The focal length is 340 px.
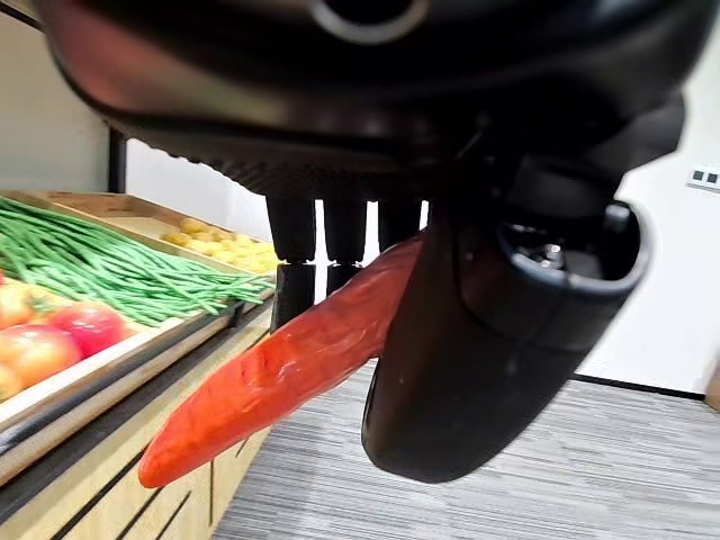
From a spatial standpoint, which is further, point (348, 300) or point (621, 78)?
point (348, 300)

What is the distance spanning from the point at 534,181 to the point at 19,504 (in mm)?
392

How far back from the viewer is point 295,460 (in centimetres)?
106.5

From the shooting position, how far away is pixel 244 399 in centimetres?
9.1

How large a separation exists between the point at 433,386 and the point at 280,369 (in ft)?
0.145

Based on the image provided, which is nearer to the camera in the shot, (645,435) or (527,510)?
(527,510)

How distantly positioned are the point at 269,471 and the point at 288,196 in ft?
3.705

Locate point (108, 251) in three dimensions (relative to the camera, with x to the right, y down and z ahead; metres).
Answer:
(-0.439, -0.050, 0.552)

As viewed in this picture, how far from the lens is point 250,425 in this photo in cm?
9.3

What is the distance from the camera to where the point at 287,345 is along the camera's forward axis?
0.293ft

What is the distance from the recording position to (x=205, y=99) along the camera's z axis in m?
0.048

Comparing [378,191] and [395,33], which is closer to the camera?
[395,33]

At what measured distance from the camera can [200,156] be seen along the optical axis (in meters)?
0.062

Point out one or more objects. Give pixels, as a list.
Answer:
- carrot (281,366)

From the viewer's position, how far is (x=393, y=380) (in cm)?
7.0

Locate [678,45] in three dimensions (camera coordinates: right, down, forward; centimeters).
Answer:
(3.4, -2.7, 3.8)

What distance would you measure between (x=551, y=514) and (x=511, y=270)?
4.241ft

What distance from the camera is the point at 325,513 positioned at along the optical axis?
0.909 m
